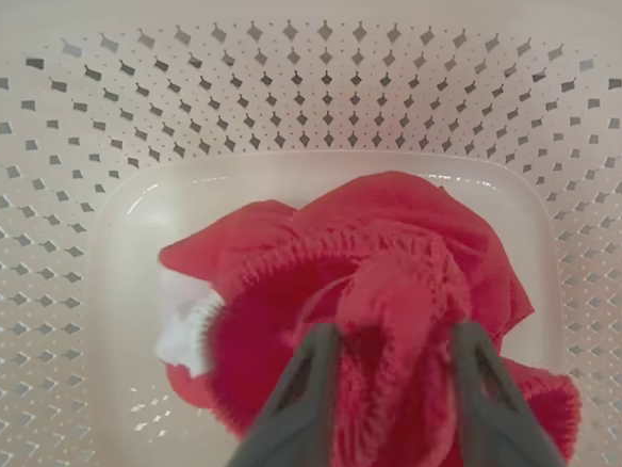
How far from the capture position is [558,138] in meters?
0.186

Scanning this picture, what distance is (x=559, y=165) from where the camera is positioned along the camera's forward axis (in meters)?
0.191

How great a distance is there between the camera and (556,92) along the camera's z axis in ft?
0.586

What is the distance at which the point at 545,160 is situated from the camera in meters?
0.196

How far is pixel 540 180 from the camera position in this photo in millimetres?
202

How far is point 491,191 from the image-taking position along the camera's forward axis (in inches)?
9.05
